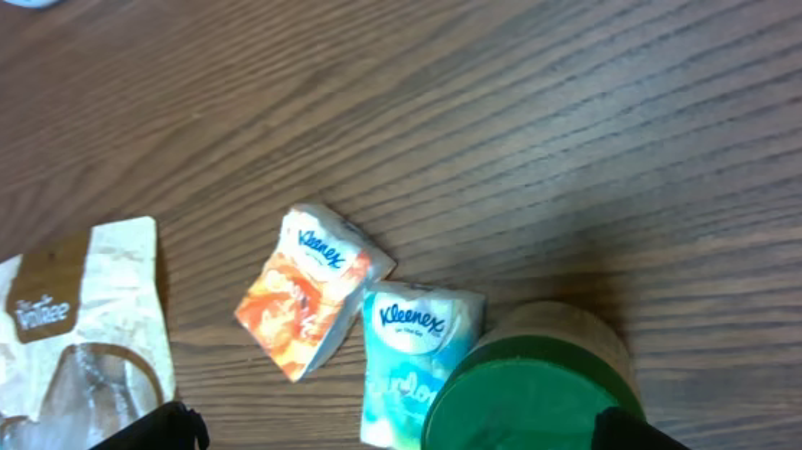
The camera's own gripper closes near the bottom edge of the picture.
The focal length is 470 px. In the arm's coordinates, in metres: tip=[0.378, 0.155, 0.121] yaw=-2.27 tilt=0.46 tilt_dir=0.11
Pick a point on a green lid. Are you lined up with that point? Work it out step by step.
Green lid: at (522, 397)
Going straight down, the gripper lands at: (464, 351)
Offset right in the image ≈ 0.019 m
Offset up in the image ≈ -0.009 m
Image right, in the arm's axes = (cos(yaw), sin(yaw)) = (cos(-2.27), sin(-2.27)) = (-0.644, -0.765)
Image up, in the arm's axes = (-sin(yaw), cos(yaw)) = (0.765, -0.644)
Move = offset right × image right + offset up × image up = 0.019 × (-0.644, -0.765) + (-0.009) × (0.765, -0.644) = (-0.019, -0.009) m
Target = tip + move = (0.378, 0.155) + (-0.019, -0.009) = (0.359, 0.146) m
Distance to move = √((-0.019)² + (-0.009)²) = 0.021 m
Lined up (within 0.02 m)? 0.021 ≥ 0.02, so no
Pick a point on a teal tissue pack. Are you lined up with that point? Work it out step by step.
Teal tissue pack: at (424, 318)
Going straight down, the gripper lands at: (464, 351)
Offset right in the image ≈ -0.028 m
Offset up in the image ≈ -0.003 m
Image right, in the arm's axes = (cos(yaw), sin(yaw)) = (cos(-2.27), sin(-2.27)) = (-0.644, -0.765)
Image up, in the arm's axes = (-sin(yaw), cos(yaw)) = (0.765, -0.644)
Move = offset right × image right + offset up × image up = -0.028 × (-0.644, -0.765) + (-0.003) × (0.765, -0.644) = (0.016, 0.023) m
Target = tip + move = (0.378, 0.155) + (0.016, 0.023) = (0.394, 0.178) m
Distance to move = √(0.016² + 0.023²) = 0.028 m
Lined up (within 0.02 m)? 0.028 ≥ 0.02, so no
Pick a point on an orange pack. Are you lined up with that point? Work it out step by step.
Orange pack: at (302, 300)
Going straight down, the gripper lands at: (464, 351)
Offset right in the image ≈ -0.089 m
Offset up in the image ≈ -0.001 m
Image right, in the arm's axes = (cos(yaw), sin(yaw)) = (cos(-2.27), sin(-2.27)) = (-0.644, -0.765)
Image up, in the arm's axes = (-sin(yaw), cos(yaw)) = (0.765, -0.644)
Move = offset right × image right + offset up × image up = -0.089 × (-0.644, -0.765) + (-0.001) × (0.765, -0.644) = (0.057, 0.069) m
Target = tip + move = (0.378, 0.155) + (0.057, 0.069) = (0.435, 0.224) m
Distance to move = √(0.057² + 0.069²) = 0.089 m
Lined up (within 0.02 m)? 0.089 ≥ 0.02, so no
